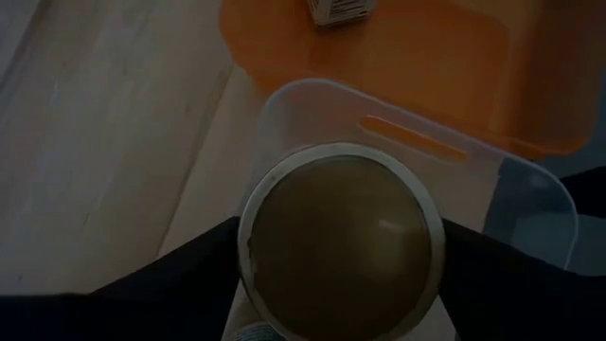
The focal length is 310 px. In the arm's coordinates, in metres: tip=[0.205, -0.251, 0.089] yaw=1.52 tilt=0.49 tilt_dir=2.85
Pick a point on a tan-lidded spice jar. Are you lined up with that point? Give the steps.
Tan-lidded spice jar: pixel (342, 241)
Going straight down, the gripper lands at: (333, 226)
Gap right in the image ~ -0.002 m
Gap up in the image ~ -0.003 m
Image right, in the arm's axes = (cos(yaw), sin(yaw)) = (cos(1.52), sin(1.52)) = (0.051, 0.999)
Image up, in the arm's axes = (-sin(yaw), cos(yaw)) = (-0.999, 0.051)
Move = gap right * image right + gap up * image up = -0.002 * (0.051, 0.999) + (-0.003) * (-0.999, 0.051) = (0.003, -0.002) m
New position = tip + move = (0.205, -0.251) + (0.003, -0.002) = (0.208, -0.253) m
Distance to move = sqrt(0.003**2 + (-0.002)**2) = 0.004 m
Lined up (within 0.02 m)? 0.004 < 0.02, so yes
